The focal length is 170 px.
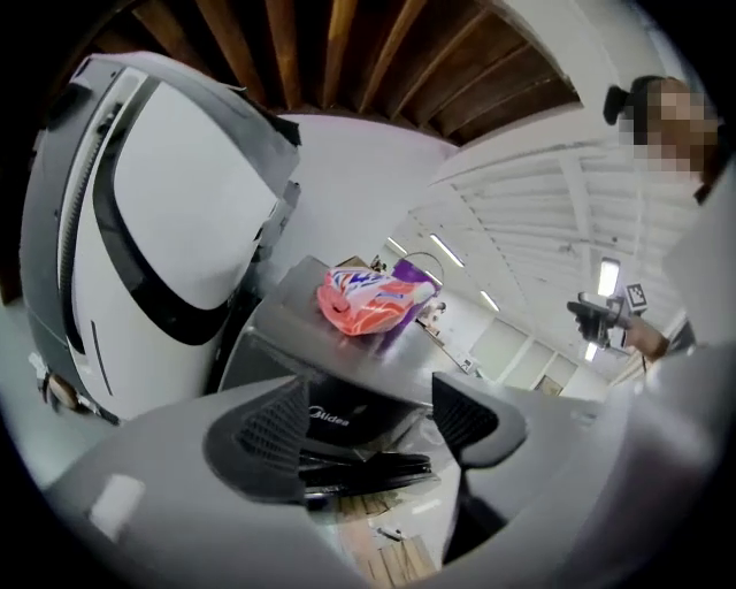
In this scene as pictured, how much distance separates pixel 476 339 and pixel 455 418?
6950 mm

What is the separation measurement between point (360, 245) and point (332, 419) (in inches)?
58.79

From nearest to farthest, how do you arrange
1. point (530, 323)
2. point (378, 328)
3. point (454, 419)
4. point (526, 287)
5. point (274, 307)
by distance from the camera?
point (454, 419), point (274, 307), point (378, 328), point (526, 287), point (530, 323)

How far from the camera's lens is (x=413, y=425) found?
0.191 metres

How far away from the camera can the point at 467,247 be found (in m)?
3.412

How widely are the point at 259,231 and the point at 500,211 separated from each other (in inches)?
106.43

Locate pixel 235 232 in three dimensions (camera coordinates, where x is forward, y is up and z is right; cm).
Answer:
(26.9, 11.5, -25.4)

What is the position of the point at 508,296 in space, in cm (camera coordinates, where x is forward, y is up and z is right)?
(386.0, -6.4, 365.9)

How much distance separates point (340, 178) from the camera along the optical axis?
1.251 m

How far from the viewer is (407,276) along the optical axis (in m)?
0.497

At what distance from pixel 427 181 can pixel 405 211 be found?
38.6cm

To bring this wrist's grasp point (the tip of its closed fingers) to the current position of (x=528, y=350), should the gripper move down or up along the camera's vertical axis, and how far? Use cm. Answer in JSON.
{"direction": "down", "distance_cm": 175.4}

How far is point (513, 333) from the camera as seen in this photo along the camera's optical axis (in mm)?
4876

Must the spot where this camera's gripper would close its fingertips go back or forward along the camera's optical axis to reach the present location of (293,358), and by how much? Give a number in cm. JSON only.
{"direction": "forward", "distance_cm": 2.5}

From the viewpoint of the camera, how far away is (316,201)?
127.4 cm

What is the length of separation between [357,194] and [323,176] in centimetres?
31.2

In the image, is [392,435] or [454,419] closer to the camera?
[454,419]

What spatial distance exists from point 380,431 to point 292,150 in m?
0.581

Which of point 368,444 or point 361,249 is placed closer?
point 368,444

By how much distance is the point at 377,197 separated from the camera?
1401 millimetres

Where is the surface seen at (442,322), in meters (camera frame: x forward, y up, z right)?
(6.446, -1.133, 2.822)

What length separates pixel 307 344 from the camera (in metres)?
0.154

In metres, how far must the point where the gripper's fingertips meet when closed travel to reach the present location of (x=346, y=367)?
0.062

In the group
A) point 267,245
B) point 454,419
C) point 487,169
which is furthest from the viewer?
point 487,169

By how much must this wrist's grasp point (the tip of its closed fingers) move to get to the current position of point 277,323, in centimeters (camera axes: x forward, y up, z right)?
(4.0, 2.5, -9.4)

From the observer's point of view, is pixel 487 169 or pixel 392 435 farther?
pixel 487 169

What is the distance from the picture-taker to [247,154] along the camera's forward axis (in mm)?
200
